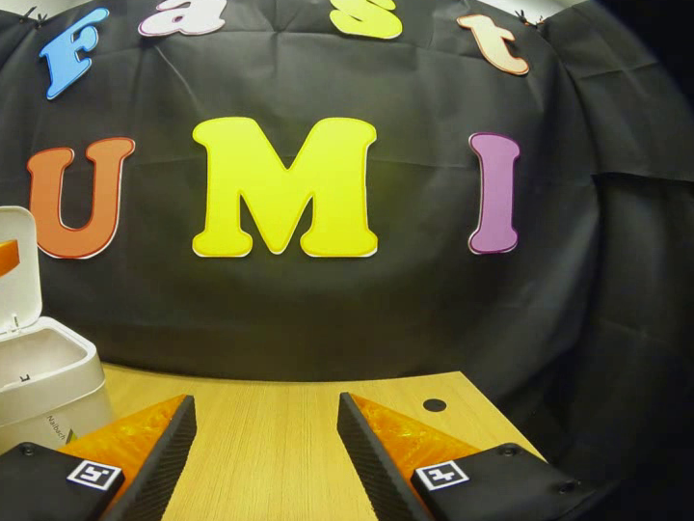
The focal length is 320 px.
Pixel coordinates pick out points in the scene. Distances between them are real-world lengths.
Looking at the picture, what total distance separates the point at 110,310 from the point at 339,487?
0.596m

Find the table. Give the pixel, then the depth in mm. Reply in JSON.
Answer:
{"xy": [266, 449], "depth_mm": 423}

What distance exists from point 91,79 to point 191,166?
435 millimetres

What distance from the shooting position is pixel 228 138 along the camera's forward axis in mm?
512

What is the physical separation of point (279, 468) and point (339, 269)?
420mm

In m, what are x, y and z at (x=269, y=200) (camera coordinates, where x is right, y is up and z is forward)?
(-0.139, 0.127, 0.545)

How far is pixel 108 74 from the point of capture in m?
0.438

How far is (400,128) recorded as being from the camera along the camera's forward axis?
579mm

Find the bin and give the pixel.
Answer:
(19, 386)

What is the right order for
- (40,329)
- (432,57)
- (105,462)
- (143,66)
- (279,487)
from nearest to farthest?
1. (105,462)
2. (40,329)
3. (279,487)
4. (143,66)
5. (432,57)

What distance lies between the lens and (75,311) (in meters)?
0.486

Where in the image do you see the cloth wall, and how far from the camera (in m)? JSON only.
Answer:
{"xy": [325, 313], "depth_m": 0.607}

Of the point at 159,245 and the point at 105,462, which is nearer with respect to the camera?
the point at 105,462

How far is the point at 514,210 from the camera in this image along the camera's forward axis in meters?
0.656

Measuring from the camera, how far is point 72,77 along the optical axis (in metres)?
0.412

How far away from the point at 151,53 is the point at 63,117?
28.4 cm

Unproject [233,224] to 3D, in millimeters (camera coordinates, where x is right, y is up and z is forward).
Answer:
(-206, 77, 538)

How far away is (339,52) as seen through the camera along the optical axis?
536 millimetres

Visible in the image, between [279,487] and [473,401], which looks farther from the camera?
[473,401]

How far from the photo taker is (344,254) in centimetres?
59.1
